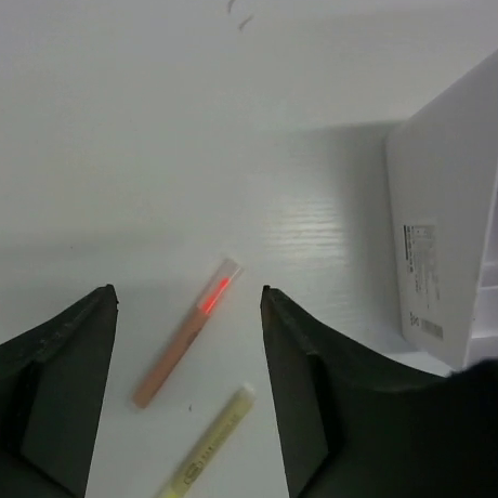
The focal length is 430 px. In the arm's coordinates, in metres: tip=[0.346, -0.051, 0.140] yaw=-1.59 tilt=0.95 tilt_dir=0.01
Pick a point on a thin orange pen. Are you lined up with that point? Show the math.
Thin orange pen: at (227, 273)
Going straight down, the gripper lands at: (203, 287)
Error right in the picture ≈ 0.016 m
Error up in the picture ≈ 0.009 m
Picture right, in the arm's axes = (cos(yaw), sin(yaw)) = (cos(-1.59), sin(-1.59)) = (-0.019, -1.000)
Picture up, in the arm's axes = (-sin(yaw), cos(yaw)) = (1.000, -0.019)
Move = error right × picture right + error up × picture up = 0.016 × (-0.019, -1.000) + 0.009 × (1.000, -0.019) = (0.009, -0.016) m
Target = tip + move = (0.346, -0.051) + (0.009, -0.016) = (0.355, -0.067) m
Length of the move = √(0.009² + (-0.016)²) = 0.018 m
Lined up (within 0.02 m)? 0.018 < 0.02, so yes
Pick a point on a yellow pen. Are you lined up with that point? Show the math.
Yellow pen: at (237, 408)
Going straight down, the gripper lands at: (203, 287)
Error right in the picture ≈ 0.022 m
Error up in the picture ≈ -0.081 m
Picture right, in the arm's axes = (cos(yaw), sin(yaw)) = (cos(-1.59), sin(-1.59)) = (-0.019, -1.000)
Picture up, in the arm's axes = (-sin(yaw), cos(yaw)) = (1.000, -0.019)
Move = error right × picture right + error up × picture up = 0.022 × (-0.019, -1.000) + (-0.081) × (1.000, -0.019) = (-0.081, -0.020) m
Target = tip + move = (0.346, -0.051) + (-0.081, -0.020) = (0.265, -0.071) m
Length of the move = √((-0.081)² + (-0.020)²) = 0.083 m
Lined up (within 0.02 m)? 0.083 ≥ 0.02, so no
